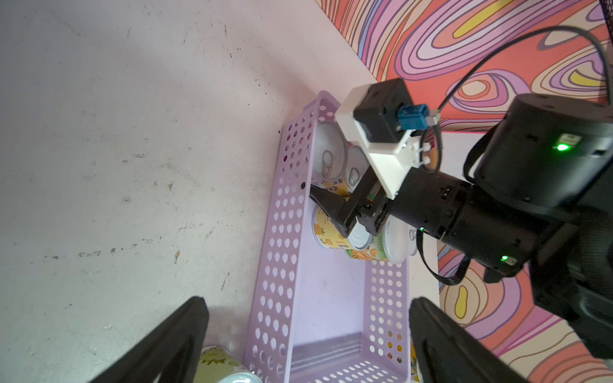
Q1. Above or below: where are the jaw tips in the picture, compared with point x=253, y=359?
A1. above

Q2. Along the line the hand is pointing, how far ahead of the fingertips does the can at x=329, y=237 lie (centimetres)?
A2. 18.6 cm

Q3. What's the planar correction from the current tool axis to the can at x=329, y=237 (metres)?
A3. 0.032 m to the right / 0.113 m down

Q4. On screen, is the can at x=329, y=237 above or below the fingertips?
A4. above

